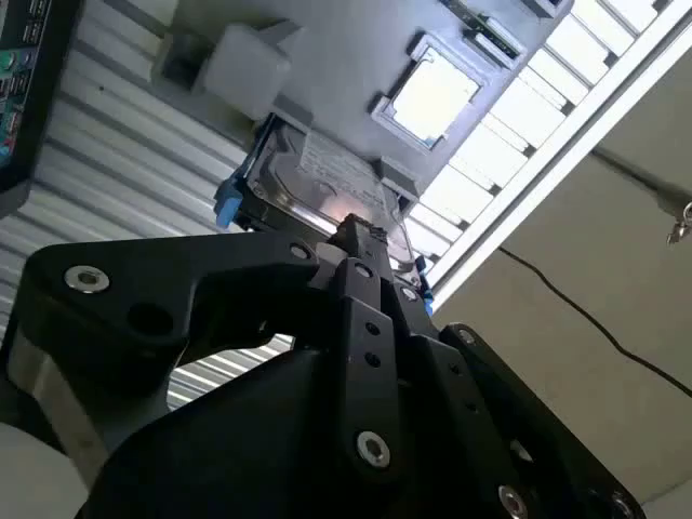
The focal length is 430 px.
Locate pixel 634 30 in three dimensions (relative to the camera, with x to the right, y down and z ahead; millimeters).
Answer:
(199, -161, 293)

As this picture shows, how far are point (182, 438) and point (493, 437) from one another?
0.053m

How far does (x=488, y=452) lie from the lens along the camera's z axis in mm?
72

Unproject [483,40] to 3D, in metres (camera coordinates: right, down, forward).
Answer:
(0.086, -0.140, 0.267)

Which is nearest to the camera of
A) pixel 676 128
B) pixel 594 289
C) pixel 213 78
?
pixel 213 78

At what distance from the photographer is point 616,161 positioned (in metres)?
0.578

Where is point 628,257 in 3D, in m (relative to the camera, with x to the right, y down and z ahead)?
(0.890, -0.017, 1.335)

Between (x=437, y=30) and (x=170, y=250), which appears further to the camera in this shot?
(x=437, y=30)

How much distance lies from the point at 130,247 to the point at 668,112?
1389mm

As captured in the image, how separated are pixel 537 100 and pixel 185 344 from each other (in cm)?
32.9

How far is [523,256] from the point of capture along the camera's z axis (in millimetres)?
1331

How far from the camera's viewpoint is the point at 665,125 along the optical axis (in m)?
1.108

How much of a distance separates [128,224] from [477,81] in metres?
0.302

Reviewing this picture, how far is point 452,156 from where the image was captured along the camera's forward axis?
33.1cm

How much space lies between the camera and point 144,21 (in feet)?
0.932

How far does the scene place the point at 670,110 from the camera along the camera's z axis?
1088 mm

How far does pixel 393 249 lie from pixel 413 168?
0.137 m

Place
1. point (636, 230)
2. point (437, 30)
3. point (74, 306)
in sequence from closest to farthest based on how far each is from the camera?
point (74, 306) → point (437, 30) → point (636, 230)

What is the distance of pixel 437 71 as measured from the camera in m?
0.286

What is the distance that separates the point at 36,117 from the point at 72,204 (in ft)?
0.256

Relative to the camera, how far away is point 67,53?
290 millimetres
